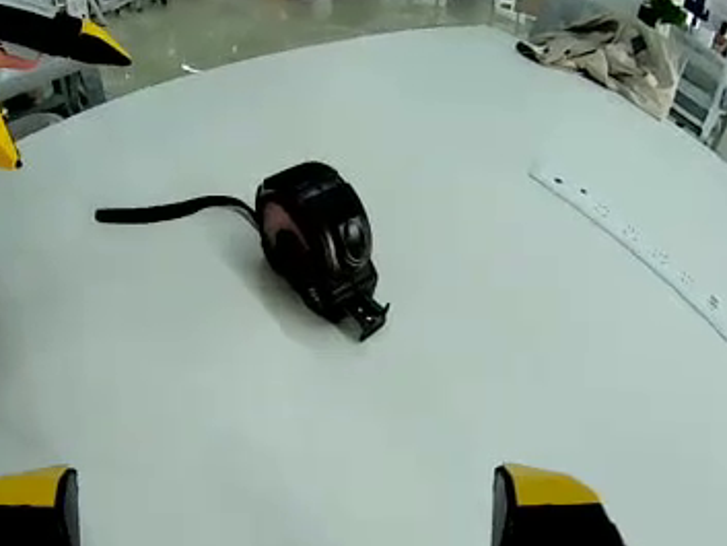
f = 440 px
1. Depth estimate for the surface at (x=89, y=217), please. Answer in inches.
13.1 inches
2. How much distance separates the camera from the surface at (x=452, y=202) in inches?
15.8 inches
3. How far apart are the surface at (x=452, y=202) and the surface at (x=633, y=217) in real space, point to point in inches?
9.4 inches
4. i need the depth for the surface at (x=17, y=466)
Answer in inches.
7.2 inches
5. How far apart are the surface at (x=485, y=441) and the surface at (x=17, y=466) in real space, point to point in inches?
11.3 inches
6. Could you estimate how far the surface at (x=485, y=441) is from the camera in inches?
9.7 inches
